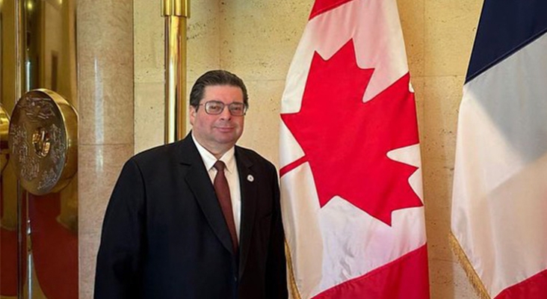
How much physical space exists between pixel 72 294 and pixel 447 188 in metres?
1.99

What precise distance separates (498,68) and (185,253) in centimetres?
116

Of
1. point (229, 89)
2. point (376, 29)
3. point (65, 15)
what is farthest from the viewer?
point (65, 15)

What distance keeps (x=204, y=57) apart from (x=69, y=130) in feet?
2.40

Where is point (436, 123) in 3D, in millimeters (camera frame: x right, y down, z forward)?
(649, -103, 2439)

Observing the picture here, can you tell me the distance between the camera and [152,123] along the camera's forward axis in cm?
299

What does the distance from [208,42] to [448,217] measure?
1.36 metres

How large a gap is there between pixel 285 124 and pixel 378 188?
417mm

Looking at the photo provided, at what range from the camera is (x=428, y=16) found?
2.43m

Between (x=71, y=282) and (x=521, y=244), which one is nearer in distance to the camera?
(x=521, y=244)

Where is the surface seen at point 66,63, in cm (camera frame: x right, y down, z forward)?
(-105, -44, 309)

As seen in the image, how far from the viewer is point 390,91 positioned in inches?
86.1

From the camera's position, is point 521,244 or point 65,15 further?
point 65,15

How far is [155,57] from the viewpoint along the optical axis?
9.80 ft

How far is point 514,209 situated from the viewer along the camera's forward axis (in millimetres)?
1961

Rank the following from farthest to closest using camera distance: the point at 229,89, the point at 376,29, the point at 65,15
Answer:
1. the point at 65,15
2. the point at 376,29
3. the point at 229,89

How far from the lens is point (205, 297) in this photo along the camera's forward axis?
6.02 feet

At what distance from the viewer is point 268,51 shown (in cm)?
279

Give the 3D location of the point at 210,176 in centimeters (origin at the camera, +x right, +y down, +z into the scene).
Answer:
(-20, 8, 192)

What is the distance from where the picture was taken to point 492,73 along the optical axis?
6.61ft

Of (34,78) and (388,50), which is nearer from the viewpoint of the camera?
(388,50)

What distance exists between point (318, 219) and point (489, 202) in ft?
1.97

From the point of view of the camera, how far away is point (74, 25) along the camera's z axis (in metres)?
3.06
